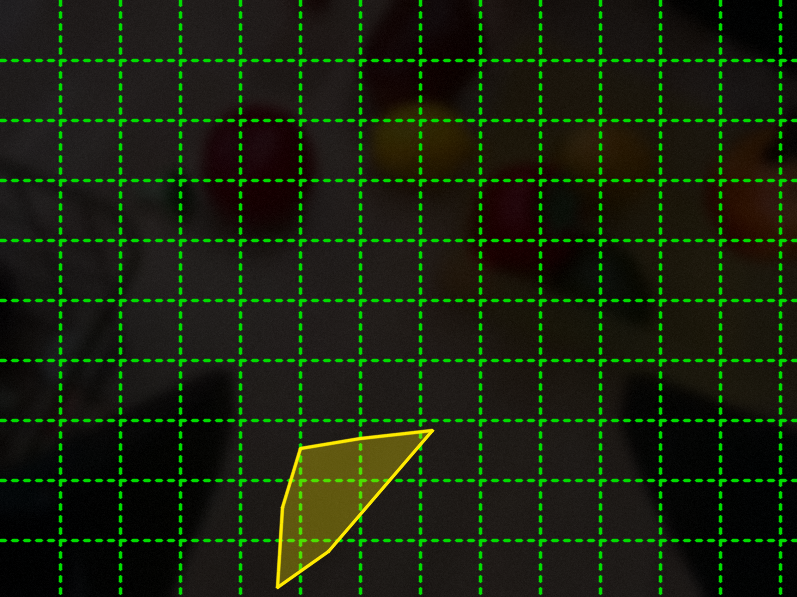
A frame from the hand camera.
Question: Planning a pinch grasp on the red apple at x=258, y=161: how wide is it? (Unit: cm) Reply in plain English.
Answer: The red apple at x=258, y=161 is roughly 6.6 cm across.

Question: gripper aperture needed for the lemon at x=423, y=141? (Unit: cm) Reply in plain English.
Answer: The real width of the lemon at x=423, y=141 is roughly 5.8 cm.

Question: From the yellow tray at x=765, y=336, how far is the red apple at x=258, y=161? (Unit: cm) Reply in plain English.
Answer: The real-world distance between the yellow tray at x=765, y=336 and the red apple at x=258, y=161 is approximately 37.5 cm.

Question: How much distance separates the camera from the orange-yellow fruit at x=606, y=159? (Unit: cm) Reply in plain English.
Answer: The depth of the orange-yellow fruit at x=606, y=159 is 36.6 cm.

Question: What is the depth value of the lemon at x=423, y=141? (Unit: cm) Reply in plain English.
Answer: From the viewpoint of this photo, the lemon at x=423, y=141 is 34.5 cm away.

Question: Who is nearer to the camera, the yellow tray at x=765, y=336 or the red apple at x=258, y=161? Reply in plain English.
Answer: Between the yellow tray at x=765, y=336 and the red apple at x=258, y=161, the one more in the foreground is the red apple.

